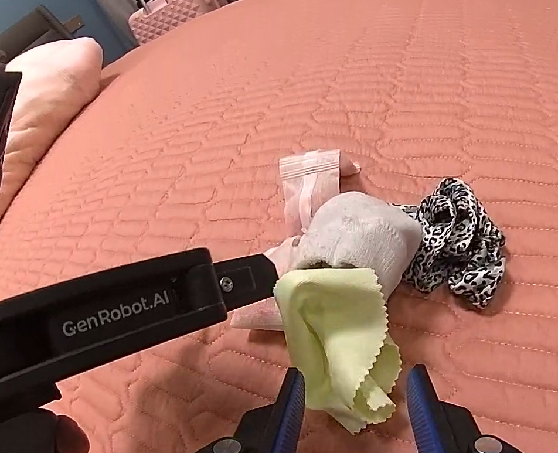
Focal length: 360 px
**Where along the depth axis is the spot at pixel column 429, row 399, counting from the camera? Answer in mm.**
84 mm

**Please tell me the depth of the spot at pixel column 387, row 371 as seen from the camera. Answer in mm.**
114 mm

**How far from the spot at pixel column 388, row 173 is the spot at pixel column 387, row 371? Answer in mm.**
114 mm

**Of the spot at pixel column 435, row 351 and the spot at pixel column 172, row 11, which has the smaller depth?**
the spot at pixel column 435, row 351

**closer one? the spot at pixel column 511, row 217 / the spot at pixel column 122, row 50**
the spot at pixel column 511, row 217

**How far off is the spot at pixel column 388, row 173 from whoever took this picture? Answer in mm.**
192 mm

